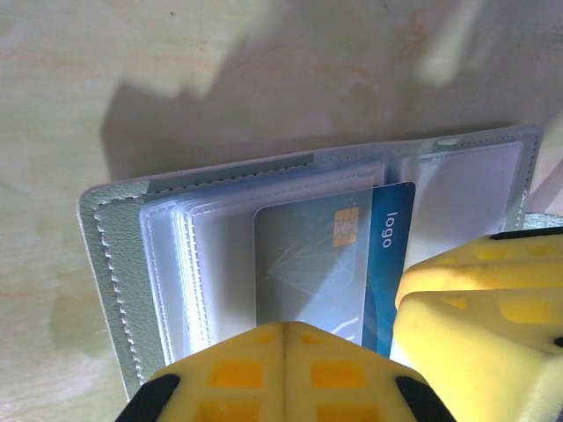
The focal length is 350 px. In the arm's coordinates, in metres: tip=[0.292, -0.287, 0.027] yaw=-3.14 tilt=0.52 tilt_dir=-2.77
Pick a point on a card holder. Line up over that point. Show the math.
Card holder: at (471, 178)
Spot straight below the gripper: (284, 317)
Gap right in the image ≈ 0.076 m
Gap up in the image ≈ 0.031 m
Image right, in the arm's axes = (cos(yaw), sin(yaw)) = (cos(-3.14), sin(-3.14)) = (-1.000, -0.002)
Image up, in the arm's axes = (-sin(yaw), cos(yaw)) = (0.002, -1.000)
Move = gap right × image right + gap up × image up = 0.076 × (-1.000, -0.002) + 0.031 × (0.002, -1.000) = (-0.076, -0.031) m
Target = tip + move = (0.292, -0.287) + (-0.076, -0.031) = (0.216, -0.318) m
Distance to move = √((-0.076)² + (-0.031)²) = 0.082 m
Lined up already (within 0.02 m)? 0.082 ≥ 0.02, so no
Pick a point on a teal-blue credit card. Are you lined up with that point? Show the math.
Teal-blue credit card: at (311, 242)
Spot straight below the gripper: (284, 317)
Gap right in the image ≈ 0.008 m
Gap up in the image ≈ 0.022 m
Image right, in the arm's axes = (cos(yaw), sin(yaw)) = (cos(-3.14), sin(-3.14)) = (-1.000, -0.002)
Image up, in the arm's axes = (-sin(yaw), cos(yaw)) = (0.002, -1.000)
Move = gap right × image right + gap up × image up = 0.008 × (-1.000, -0.002) + 0.022 × (0.002, -1.000) = (-0.008, -0.022) m
Target = tip + move = (0.292, -0.287) + (-0.008, -0.022) = (0.284, -0.309) m
Distance to move = √((-0.008)² + (-0.022)²) = 0.023 m
Lined up (within 0.02 m)? 0.023 ≥ 0.02, so no
